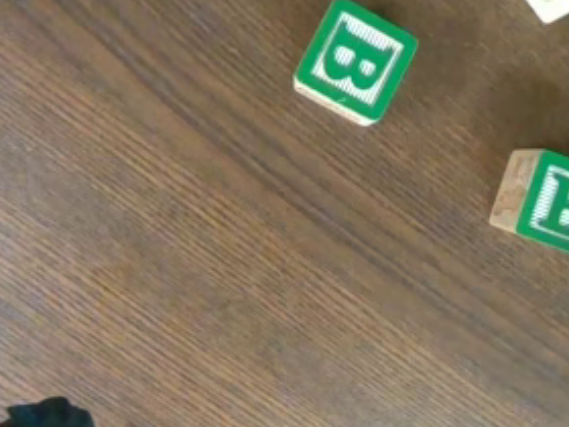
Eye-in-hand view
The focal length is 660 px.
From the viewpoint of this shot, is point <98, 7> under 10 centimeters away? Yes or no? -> No
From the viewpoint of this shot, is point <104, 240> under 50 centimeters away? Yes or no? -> Yes
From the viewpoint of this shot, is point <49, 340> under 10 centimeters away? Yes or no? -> No
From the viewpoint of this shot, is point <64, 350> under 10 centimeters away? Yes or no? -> No
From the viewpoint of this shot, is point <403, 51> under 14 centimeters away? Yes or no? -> No
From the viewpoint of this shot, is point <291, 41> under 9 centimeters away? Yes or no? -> No
